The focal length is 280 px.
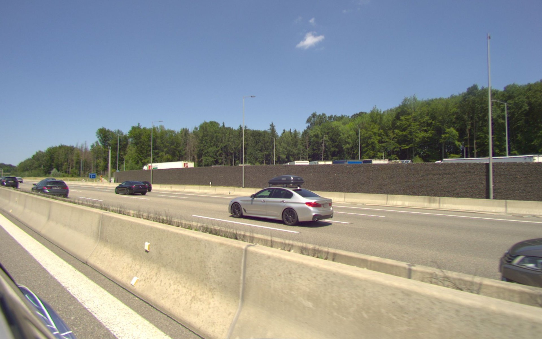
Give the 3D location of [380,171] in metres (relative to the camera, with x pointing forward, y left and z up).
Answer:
(25.84, -10.43, -0.27)

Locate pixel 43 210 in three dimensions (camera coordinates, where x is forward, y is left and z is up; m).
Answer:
(7.36, 5.83, -1.08)

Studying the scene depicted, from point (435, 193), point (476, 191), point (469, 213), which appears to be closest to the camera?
point (469, 213)

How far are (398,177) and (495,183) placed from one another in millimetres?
6648

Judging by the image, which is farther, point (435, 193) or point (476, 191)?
point (435, 193)

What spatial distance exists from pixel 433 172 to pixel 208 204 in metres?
18.1

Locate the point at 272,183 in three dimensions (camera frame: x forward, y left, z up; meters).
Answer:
(34.23, -0.69, -1.79)

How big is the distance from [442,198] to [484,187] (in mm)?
4325

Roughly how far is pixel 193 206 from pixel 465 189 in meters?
20.3

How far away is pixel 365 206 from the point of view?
29.3ft

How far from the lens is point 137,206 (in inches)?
709

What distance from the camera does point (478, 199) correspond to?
21.0 metres

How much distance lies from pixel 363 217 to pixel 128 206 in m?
14.7

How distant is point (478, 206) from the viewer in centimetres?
1793

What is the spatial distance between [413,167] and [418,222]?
12963 mm

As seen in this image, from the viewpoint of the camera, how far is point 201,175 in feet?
144

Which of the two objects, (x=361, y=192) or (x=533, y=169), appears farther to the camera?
(x=361, y=192)

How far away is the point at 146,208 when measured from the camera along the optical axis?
16464 mm

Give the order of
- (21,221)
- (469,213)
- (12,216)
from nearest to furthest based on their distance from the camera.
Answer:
(21,221), (12,216), (469,213)

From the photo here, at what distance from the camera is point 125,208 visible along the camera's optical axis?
16.1 meters

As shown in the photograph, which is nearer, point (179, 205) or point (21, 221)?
point (21, 221)

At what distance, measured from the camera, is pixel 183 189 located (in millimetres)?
40386

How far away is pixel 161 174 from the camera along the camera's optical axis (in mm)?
52101
